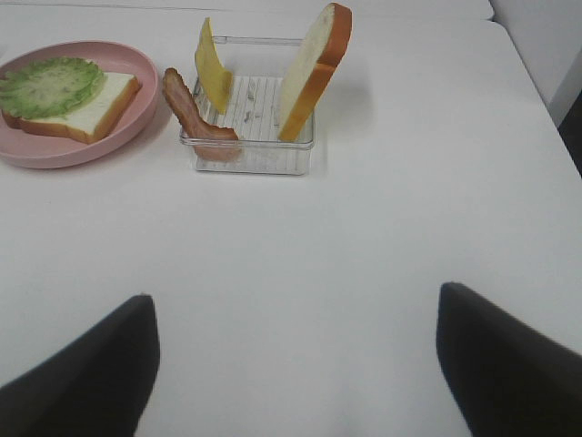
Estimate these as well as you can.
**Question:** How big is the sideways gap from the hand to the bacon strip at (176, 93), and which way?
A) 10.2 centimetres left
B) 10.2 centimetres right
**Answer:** A

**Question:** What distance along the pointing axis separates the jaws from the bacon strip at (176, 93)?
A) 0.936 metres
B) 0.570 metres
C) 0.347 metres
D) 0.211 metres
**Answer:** C

